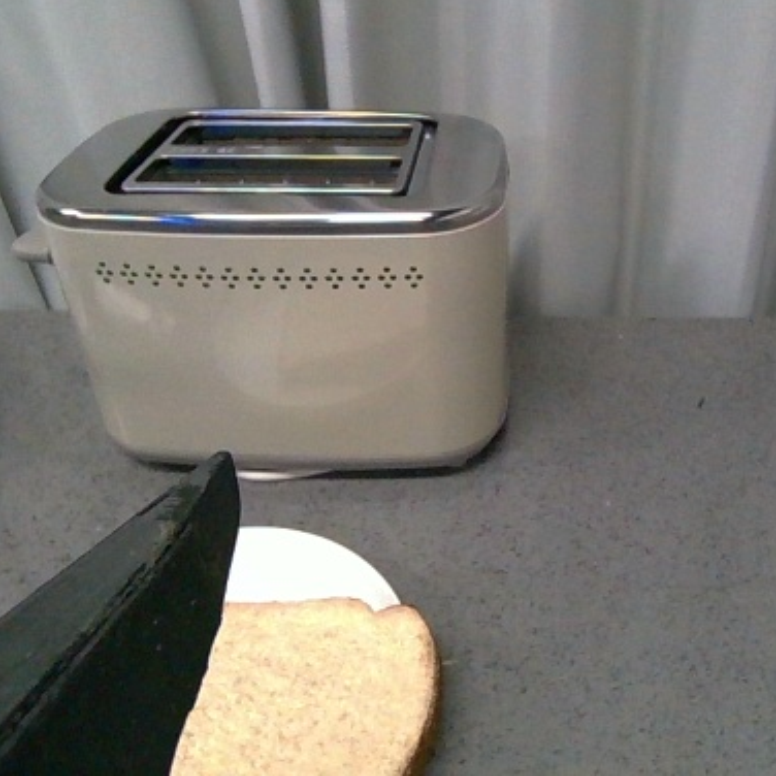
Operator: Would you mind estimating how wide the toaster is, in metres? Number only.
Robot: 0.237
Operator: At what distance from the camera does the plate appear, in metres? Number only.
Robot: 0.435
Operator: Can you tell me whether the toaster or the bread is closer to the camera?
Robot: bread
